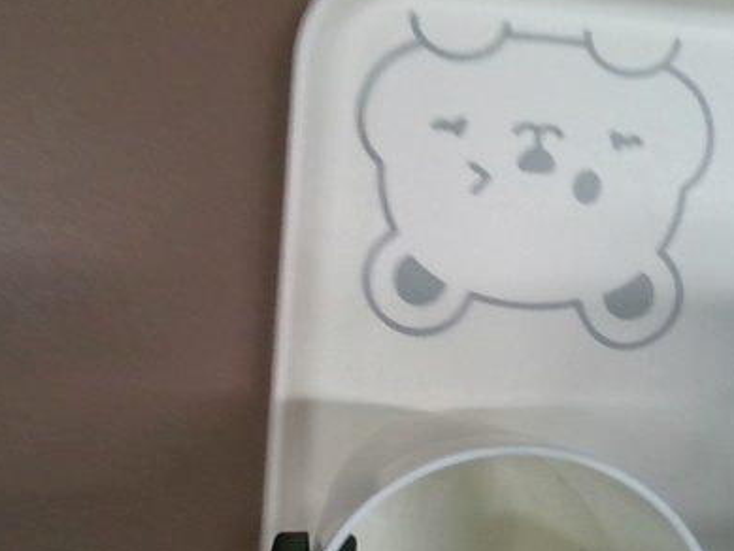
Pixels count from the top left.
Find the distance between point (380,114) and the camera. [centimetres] 21.0
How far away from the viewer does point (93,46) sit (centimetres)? 20.8
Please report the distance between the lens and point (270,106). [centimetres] 21.1
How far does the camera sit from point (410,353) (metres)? 0.210
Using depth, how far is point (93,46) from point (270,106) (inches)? 2.0
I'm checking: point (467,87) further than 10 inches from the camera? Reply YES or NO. NO
